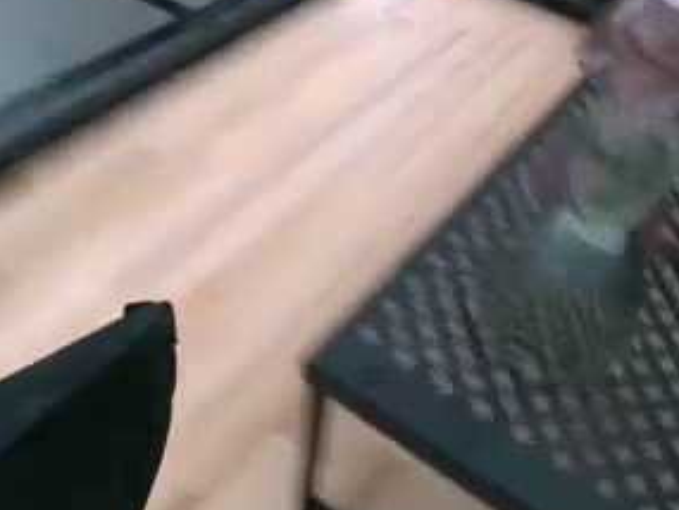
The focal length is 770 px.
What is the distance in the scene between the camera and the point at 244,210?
0.533 m

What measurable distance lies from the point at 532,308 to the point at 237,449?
7.13 inches

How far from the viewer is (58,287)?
0.475 meters

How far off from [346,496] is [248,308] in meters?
0.132

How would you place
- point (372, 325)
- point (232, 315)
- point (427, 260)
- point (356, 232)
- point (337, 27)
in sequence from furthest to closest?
point (337, 27) → point (356, 232) → point (232, 315) → point (427, 260) → point (372, 325)

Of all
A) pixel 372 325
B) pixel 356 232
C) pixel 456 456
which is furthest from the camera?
pixel 356 232

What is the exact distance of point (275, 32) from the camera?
698mm

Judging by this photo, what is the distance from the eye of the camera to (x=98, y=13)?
2.232m

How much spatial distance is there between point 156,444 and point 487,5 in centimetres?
75.5

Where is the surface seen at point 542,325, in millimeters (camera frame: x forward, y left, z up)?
(309, -82, -28)

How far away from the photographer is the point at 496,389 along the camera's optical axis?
0.287 metres

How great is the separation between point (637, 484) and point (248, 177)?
1.192ft

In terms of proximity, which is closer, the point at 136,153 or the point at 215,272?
the point at 215,272

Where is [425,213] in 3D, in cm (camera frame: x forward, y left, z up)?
(54.6, -6.2, 3.0)

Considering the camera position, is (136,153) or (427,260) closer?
(427,260)

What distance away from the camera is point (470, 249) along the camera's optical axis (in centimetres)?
33.4

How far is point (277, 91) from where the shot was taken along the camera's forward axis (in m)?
0.633

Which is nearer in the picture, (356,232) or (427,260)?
(427,260)

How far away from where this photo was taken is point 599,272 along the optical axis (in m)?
0.329

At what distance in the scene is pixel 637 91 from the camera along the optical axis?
28.9cm

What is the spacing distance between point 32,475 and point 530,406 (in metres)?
0.235

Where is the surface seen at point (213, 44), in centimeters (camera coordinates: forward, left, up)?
(66.0, 10.8, 18.2)

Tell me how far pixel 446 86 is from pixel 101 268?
33.6 cm
